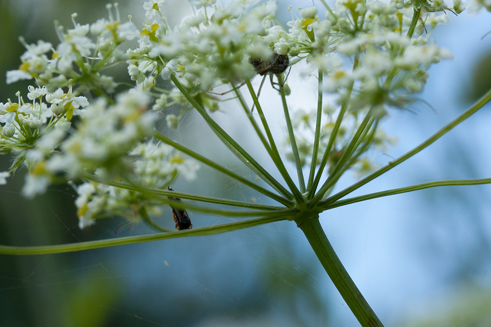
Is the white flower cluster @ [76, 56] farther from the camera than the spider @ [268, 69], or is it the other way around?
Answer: spider
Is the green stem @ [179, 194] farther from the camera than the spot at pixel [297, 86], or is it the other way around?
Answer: spot at pixel [297, 86]
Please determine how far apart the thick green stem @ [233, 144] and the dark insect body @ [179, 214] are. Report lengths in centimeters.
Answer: 1.7
